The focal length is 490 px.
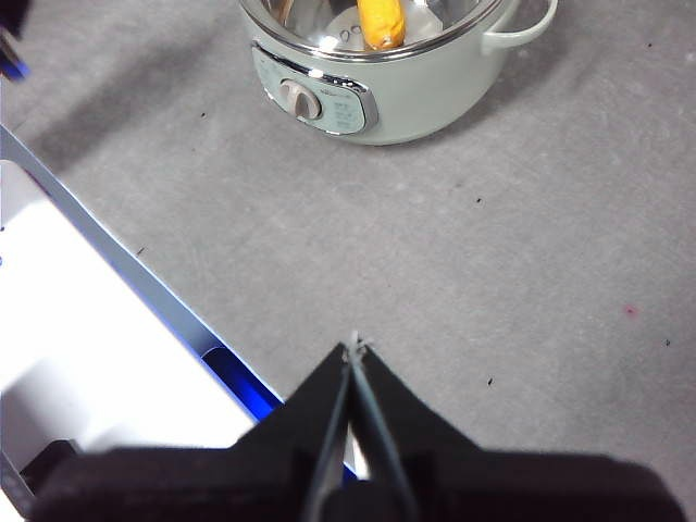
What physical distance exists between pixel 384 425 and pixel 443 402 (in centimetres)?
34.0

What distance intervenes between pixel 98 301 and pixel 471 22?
1.326 ft

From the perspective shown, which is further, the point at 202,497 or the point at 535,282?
the point at 535,282

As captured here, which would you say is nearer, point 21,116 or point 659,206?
point 659,206

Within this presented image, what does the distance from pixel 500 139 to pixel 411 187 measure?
0.323ft

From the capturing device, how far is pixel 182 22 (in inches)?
21.94

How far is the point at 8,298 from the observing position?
47.3 cm

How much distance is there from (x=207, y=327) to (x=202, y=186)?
5.68 inches

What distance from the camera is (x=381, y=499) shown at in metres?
0.068

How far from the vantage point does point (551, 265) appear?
1.420 feet

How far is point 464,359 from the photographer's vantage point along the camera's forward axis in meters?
0.416

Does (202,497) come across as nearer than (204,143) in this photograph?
Yes

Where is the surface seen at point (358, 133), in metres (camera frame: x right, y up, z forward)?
(0.001, 0.112, 0.436)

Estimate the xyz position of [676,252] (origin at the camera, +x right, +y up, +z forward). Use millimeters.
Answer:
(276, 6, 425)

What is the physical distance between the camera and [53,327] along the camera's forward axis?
18.08 inches

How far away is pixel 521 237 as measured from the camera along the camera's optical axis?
17.46 inches

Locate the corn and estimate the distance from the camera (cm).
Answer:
(380, 20), 42.7 cm

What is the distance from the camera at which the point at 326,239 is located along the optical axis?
462 mm
